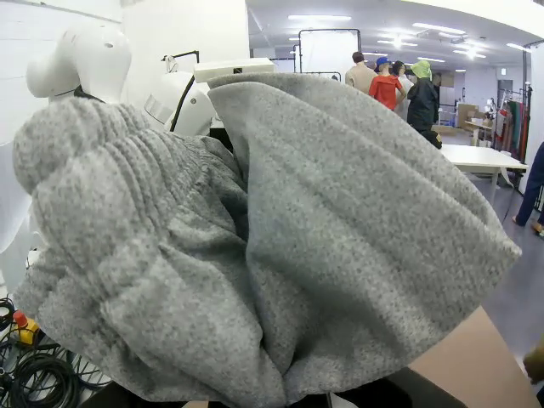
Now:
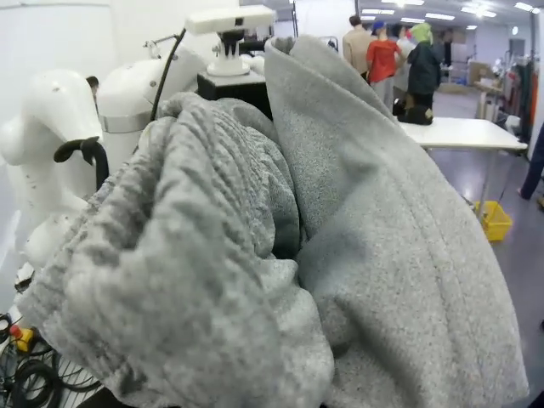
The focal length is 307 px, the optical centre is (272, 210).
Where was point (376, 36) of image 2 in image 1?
[379, 72]
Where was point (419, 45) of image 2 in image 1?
[419, 81]
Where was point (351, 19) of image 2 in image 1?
[354, 55]
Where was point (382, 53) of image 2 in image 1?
[384, 89]
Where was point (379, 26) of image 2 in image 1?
[382, 62]
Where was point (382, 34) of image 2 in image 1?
[385, 70]
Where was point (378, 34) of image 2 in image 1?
[381, 70]
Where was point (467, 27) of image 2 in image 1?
[457, 71]
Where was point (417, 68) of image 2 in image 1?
[417, 104]
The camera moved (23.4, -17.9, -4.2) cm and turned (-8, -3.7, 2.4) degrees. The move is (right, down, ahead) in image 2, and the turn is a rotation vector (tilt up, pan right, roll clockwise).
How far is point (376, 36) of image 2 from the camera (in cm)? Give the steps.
In image 1: (379, 72)
Lens distortion: too large to triangulate
Estimated depth ≈ 327.2 cm
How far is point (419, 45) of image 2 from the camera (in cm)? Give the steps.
In image 1: (419, 81)
Lens distortion: too large to triangulate
Estimated depth ≈ 308.1 cm
